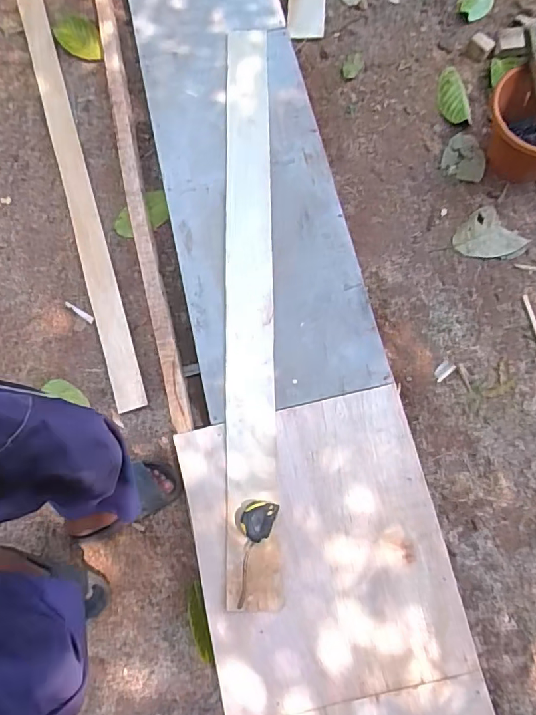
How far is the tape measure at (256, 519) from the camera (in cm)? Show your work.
Opposite edges: (258, 500), (258, 543)
Actual size ≈ 8.7 cm
Size in the image = 543 - 500 = 43 px
Focal length ≈ 480 px
Depth = focal length × actual size / size in the image = 480 × 8.7 / 43 = 97.1 cm
